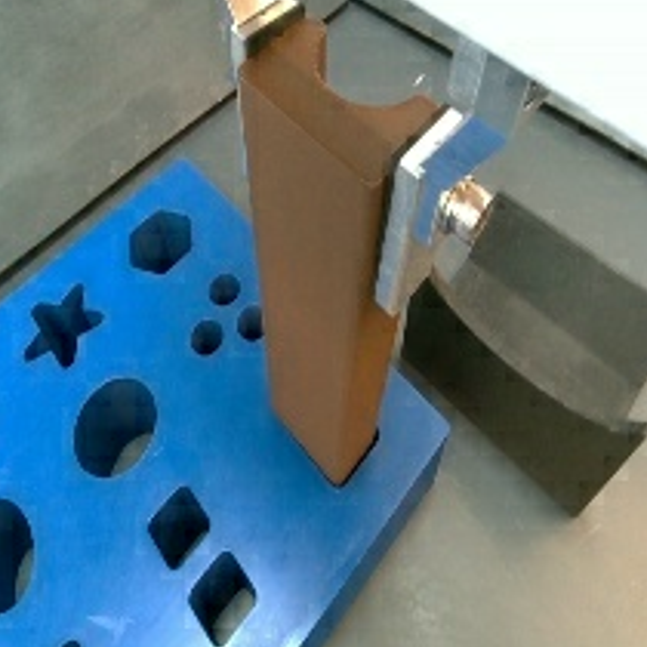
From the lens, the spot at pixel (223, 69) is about 17 inches away.
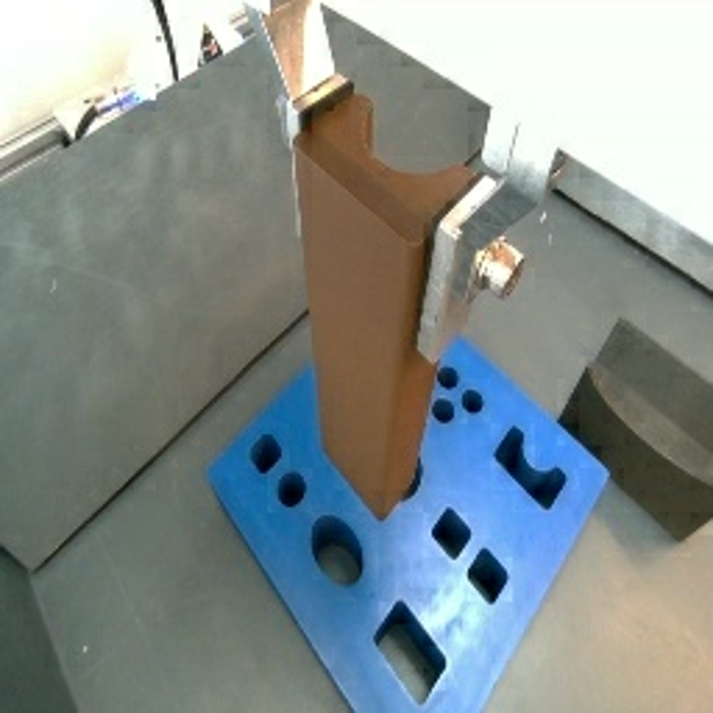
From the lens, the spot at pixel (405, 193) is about 5 inches away.
